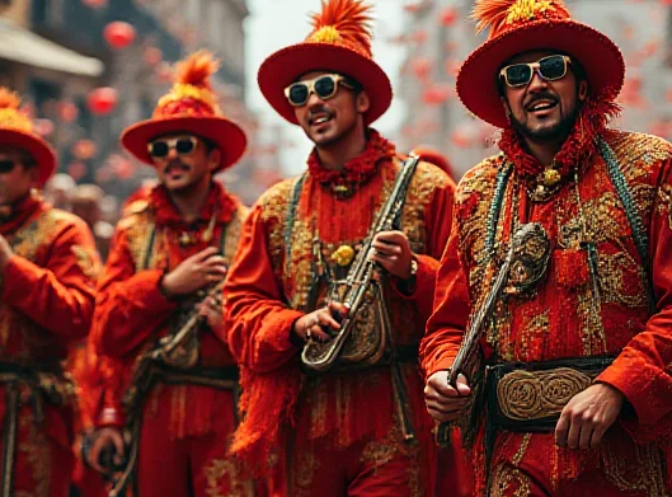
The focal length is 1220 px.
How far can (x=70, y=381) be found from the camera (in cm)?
573

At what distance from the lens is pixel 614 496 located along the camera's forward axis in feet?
11.0

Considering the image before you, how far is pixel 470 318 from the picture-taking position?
3.67 metres

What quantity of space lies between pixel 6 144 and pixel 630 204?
3.38m

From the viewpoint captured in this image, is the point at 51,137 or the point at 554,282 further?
the point at 51,137

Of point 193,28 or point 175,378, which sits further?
point 193,28

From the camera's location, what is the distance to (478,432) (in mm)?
3704

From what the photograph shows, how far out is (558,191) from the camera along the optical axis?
11.9 feet

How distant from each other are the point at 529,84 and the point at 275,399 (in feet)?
5.09

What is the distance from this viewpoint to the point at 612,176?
3545mm

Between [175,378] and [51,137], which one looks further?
[51,137]

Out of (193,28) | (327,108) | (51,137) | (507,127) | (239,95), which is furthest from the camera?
(239,95)

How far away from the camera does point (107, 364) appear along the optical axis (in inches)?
221

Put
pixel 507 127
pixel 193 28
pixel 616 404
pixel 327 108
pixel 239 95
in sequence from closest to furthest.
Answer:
pixel 616 404 → pixel 507 127 → pixel 327 108 → pixel 193 28 → pixel 239 95

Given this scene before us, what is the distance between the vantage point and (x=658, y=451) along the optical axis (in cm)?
341

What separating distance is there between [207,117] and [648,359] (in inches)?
112

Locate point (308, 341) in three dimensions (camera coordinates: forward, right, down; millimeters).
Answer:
(4334, -98, 328)

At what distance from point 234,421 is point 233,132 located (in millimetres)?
1365

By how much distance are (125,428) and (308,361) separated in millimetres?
1505

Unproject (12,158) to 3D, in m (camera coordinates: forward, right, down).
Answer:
(5.80, -1.53, -0.43)

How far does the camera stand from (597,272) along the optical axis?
11.4 feet

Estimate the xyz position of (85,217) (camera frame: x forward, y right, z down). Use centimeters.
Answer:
(925, -188, -23)

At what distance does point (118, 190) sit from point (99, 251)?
21799 mm
